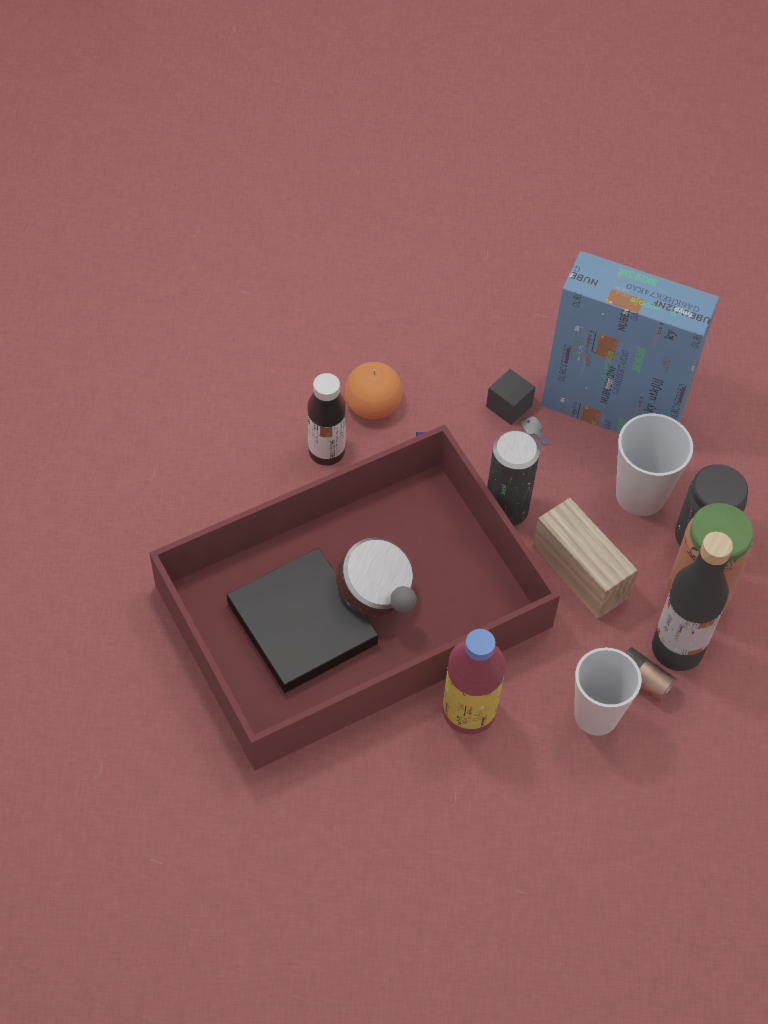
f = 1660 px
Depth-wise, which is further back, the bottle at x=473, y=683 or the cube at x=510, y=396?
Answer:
the cube
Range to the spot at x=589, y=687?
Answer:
1.84 m
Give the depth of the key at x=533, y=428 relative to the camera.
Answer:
2.05 m
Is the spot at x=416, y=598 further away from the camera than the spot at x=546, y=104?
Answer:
no
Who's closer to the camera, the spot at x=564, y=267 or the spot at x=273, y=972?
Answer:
the spot at x=273, y=972
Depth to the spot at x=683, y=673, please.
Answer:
1.88 m
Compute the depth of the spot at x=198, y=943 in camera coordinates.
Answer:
1.70 m
